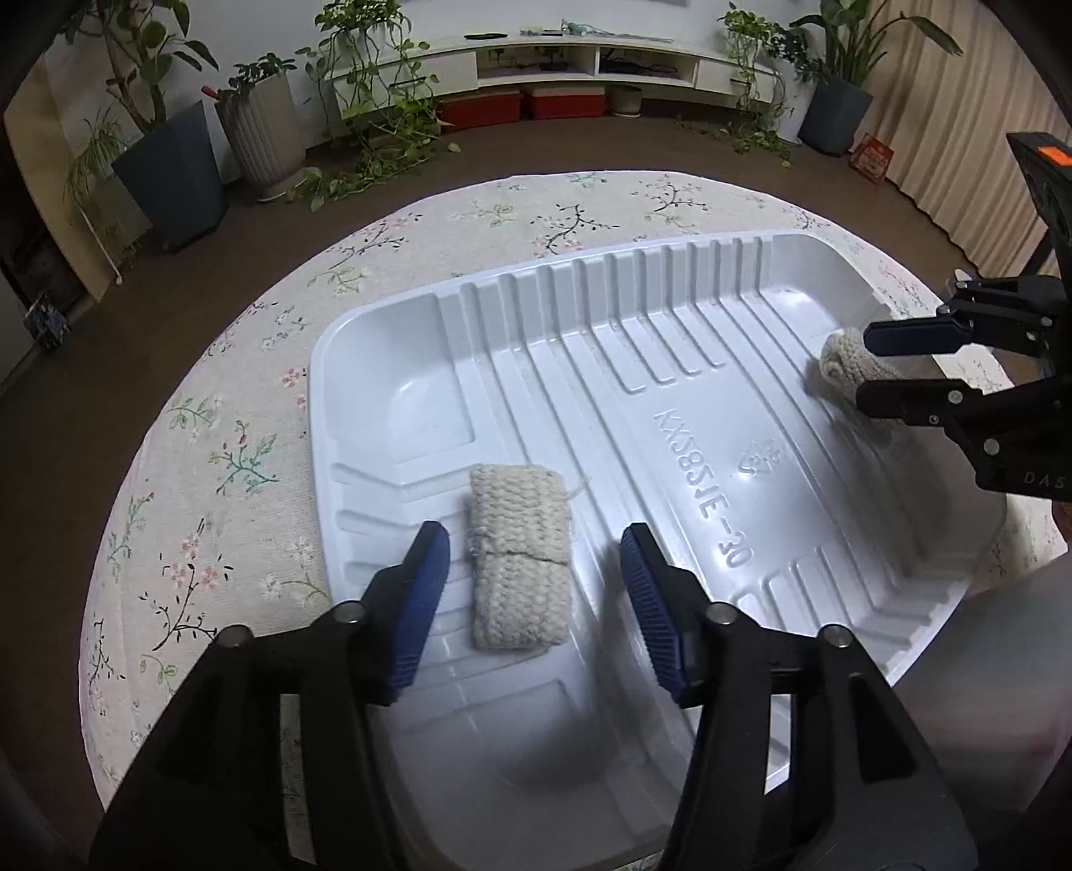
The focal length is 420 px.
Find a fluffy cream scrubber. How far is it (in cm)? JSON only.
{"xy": [519, 503], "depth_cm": 12.2}
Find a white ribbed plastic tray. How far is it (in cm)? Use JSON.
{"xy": [656, 373], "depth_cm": 17.3}
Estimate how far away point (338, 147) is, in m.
1.23
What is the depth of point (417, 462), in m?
0.15
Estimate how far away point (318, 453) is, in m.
0.12
